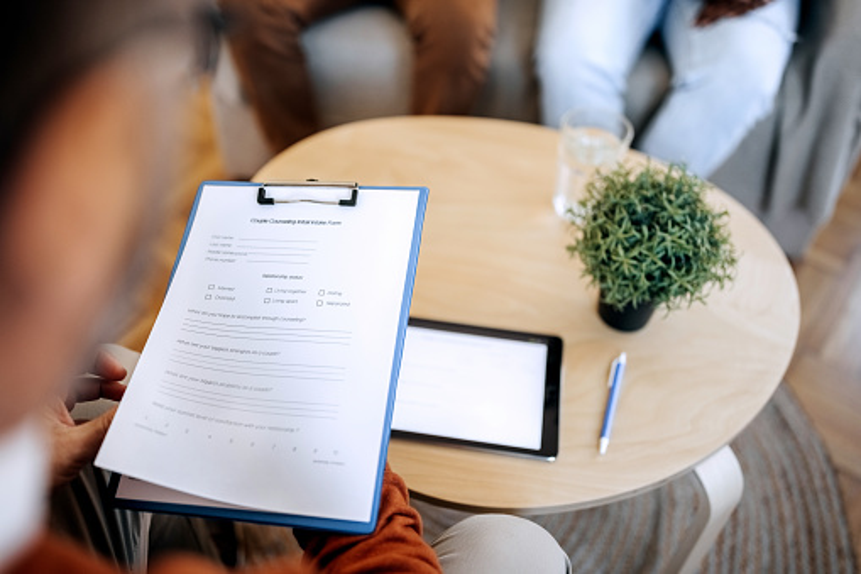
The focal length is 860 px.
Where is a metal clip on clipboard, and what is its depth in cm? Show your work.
Position in the image: (310, 192)
Endpoints: (257, 192), (357, 192)
Size in pixels = 357 - 257 = 100 px
Real size ≈ 9.2 cm
Distance from the camera = focal length · real size / size in pixels = 860 · 9.2 / 100 = 79.1 cm
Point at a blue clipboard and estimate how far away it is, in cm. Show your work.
Position in the image: (281, 200)
Endpoints: (257, 522), (345, 183)
Size in pixels = √((345 - 257)² + (522 - 183)²) = 350 px
Real size ≈ 32.2 cm
Distance from the camera = focal length · real size / size in pixels = 860 · 32.2 / 350 = 79.1 cm
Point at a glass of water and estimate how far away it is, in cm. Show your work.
Position in the image: (587, 151)
Endpoints: (553, 207), (611, 110)
Size in pixels = √((611 - 553)² + (207 - 110)²) = 113 px
Real size ≈ 14.0 cm
Distance from the camera = focal length · real size / size in pixels = 860 · 14.0 / 113 = 106.5 cm
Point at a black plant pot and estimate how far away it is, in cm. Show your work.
Position in the image: (625, 315)
Endpoints: (597, 312), (650, 315)
Size in pixels = √((650 - 597)² + (315 - 312)²) = 53 px
Real size ≈ 5.5 cm
Distance from the camera = focal length · real size / size in pixels = 860 · 5.5 / 53 = 89.2 cm
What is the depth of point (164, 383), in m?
0.712
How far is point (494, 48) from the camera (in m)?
1.422
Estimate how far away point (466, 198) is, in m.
1.061
